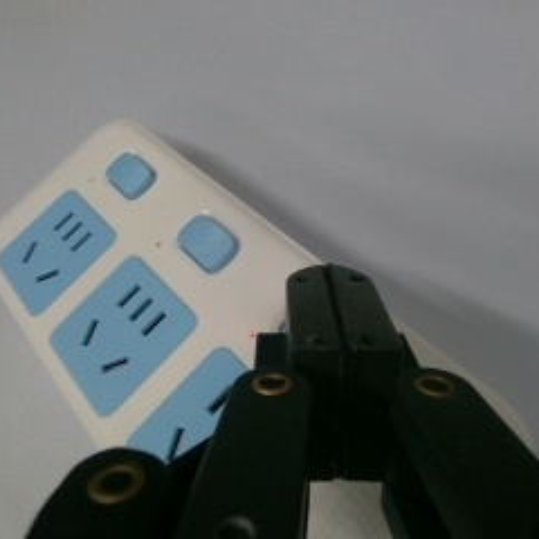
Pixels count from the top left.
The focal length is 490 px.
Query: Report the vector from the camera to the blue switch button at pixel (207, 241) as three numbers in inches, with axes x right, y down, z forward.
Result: [-0.7, -0.3, 5.2]
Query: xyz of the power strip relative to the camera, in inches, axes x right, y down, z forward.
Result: [-1.5, 0.0, 5.4]
